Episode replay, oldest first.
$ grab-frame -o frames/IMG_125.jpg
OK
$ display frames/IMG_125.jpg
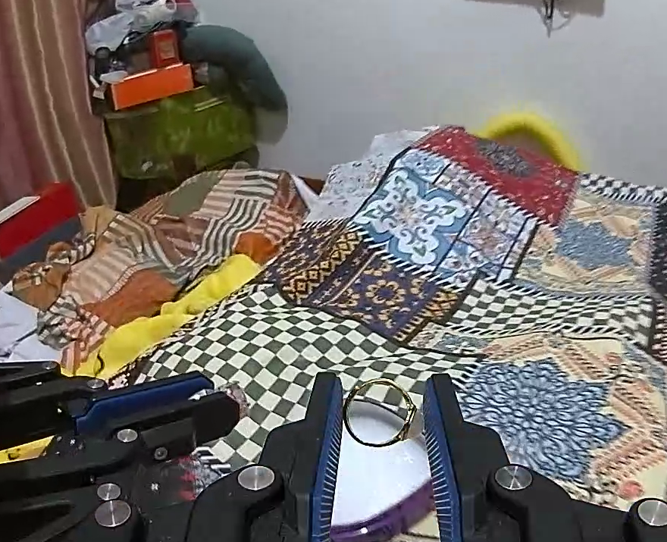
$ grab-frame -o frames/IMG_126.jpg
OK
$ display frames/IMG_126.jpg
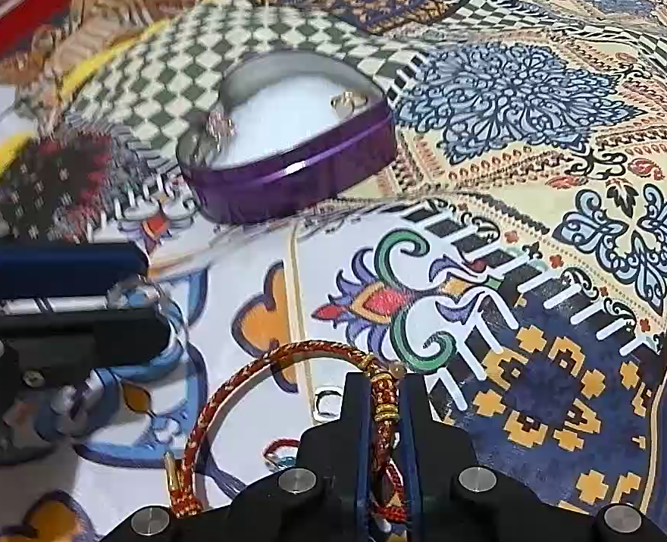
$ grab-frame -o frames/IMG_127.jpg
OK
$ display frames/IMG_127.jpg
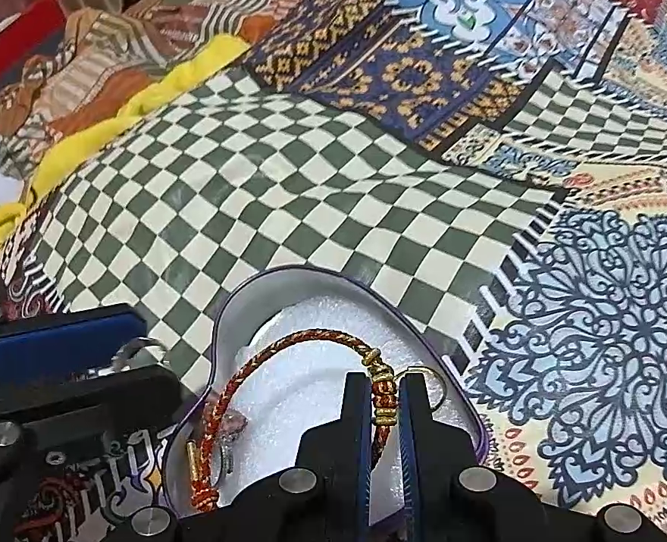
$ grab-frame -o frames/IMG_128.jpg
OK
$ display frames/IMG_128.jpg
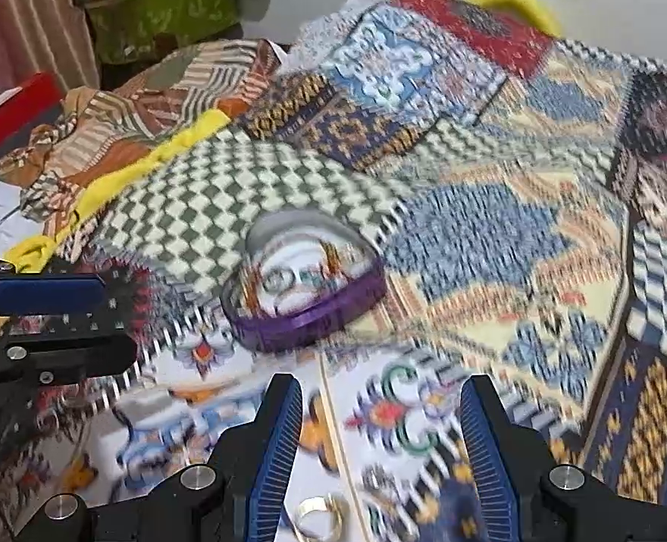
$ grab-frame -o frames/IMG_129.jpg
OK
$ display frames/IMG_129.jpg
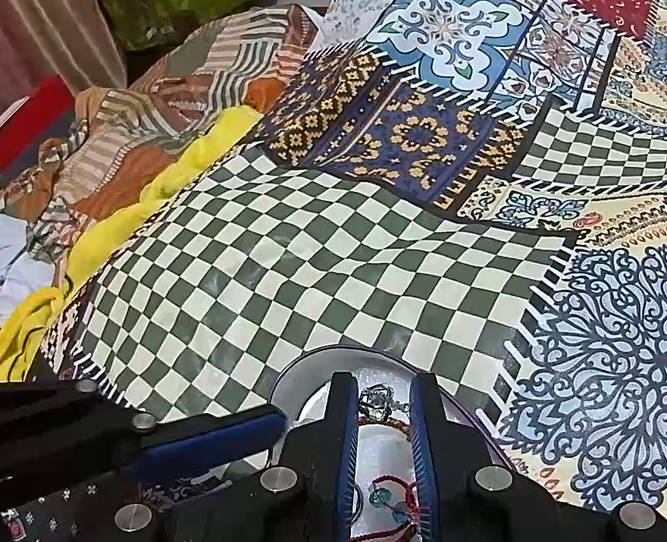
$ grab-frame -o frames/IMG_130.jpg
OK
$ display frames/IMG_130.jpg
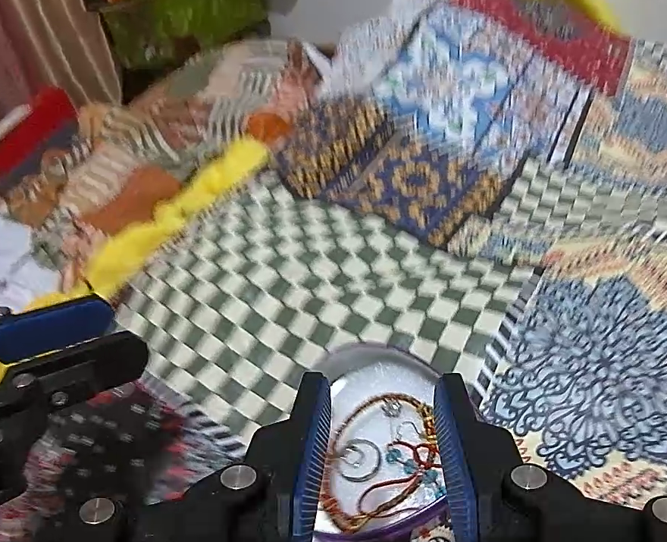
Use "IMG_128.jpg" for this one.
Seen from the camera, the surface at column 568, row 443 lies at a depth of 0.196 metres.
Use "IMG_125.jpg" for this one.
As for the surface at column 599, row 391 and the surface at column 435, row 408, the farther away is the surface at column 599, row 391.
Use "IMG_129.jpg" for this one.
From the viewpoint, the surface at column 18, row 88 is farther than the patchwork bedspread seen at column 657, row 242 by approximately 1.126 metres.
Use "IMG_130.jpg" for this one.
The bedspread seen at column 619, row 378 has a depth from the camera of 0.208 metres.
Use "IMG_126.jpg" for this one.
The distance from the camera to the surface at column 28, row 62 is 0.709 metres.
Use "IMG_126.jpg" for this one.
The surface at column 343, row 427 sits 0.097 metres from the camera.
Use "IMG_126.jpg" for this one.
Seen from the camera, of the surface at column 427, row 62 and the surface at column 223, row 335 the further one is the surface at column 427, row 62.
